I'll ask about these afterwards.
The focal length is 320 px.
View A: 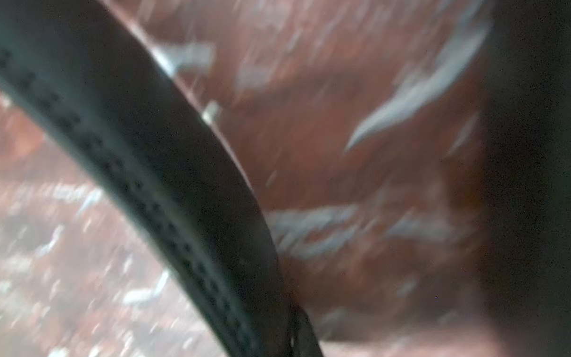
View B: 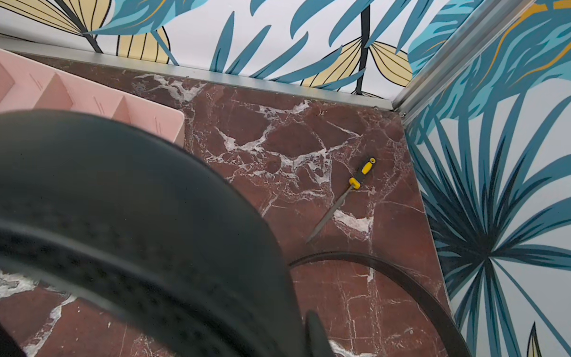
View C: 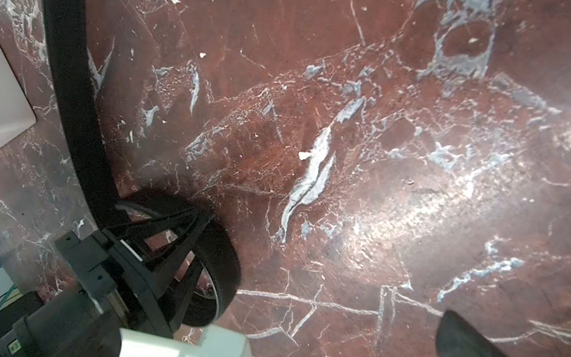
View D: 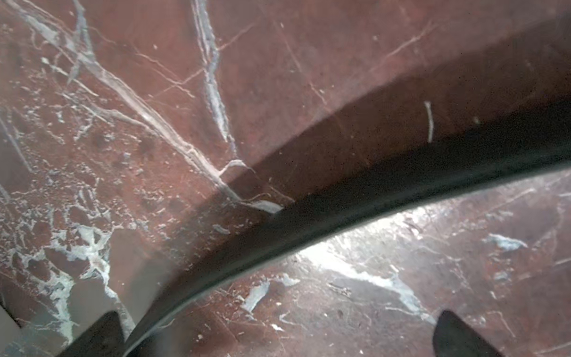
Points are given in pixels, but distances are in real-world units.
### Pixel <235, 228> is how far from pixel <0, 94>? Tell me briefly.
Approximately 14.8 cm.

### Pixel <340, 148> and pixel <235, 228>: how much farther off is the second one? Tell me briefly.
Estimated 3.9 cm.

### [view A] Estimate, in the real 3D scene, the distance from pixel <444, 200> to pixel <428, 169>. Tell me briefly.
Just about 0.9 cm.

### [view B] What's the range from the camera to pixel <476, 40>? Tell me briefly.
45.7 cm, roughly.

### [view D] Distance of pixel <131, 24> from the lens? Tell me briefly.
Around 12.9 cm.

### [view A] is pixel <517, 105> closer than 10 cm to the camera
Yes

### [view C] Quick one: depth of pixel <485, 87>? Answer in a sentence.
That's 15.8 cm.

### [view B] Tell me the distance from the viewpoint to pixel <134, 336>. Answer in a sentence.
It's about 33.2 cm away.

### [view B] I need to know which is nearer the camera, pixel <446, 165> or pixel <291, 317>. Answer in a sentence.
Pixel <291, 317> is nearer the lens.

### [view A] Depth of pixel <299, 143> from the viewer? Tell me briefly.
About 7.8 cm.

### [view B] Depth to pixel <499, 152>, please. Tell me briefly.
44.0 cm or so.

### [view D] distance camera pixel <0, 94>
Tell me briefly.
Approximately 16.8 cm.

